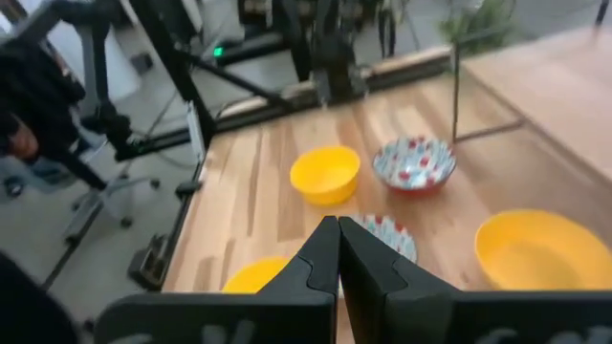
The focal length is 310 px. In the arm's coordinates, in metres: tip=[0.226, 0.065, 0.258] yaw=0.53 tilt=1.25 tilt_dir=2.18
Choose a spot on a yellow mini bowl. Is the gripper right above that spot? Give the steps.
Yellow mini bowl: pixel (251, 278)
Going straight down, the gripper lands: below the image
Error right in the image ≈ -0.143 m
Error up in the image ≈ 0.150 m
Image right, in the arm's axes = (cos(yaw), sin(yaw)) = (cos(0.53), sin(0.53)) = (0.863, 0.506)
Image up, in the arm's axes = (-sin(yaw), cos(yaw)) = (-0.506, 0.863)
Move = error right × image right + error up × image up = -0.143 × (0.863, 0.506) + 0.150 × (-0.506, 0.863) = (-0.199, 0.057) m
New position = tip + move = (0.226, 0.065) + (-0.199, 0.057) = (0.027, 0.122) m
Distance to move = √((-0.199)² + 0.057²) = 0.207 m
Lined up (within 0.02 m)? 0.207 ≥ 0.02, so no
